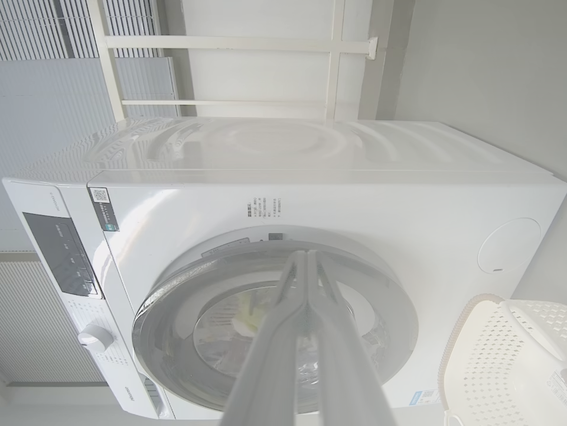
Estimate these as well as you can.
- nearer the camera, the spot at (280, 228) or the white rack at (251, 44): The spot at (280, 228)
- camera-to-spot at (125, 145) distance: 468 mm
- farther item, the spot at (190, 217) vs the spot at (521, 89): The spot at (521, 89)
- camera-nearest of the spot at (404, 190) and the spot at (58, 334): The spot at (404, 190)
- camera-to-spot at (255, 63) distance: 912 mm
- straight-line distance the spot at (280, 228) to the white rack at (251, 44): 700 mm
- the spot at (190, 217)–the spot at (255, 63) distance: 713 mm
